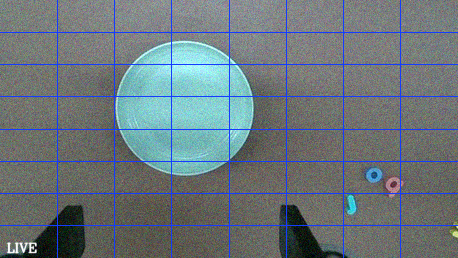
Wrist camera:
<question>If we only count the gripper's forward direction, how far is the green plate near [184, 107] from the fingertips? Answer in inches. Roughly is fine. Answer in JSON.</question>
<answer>{"result_in": 13}</answer>
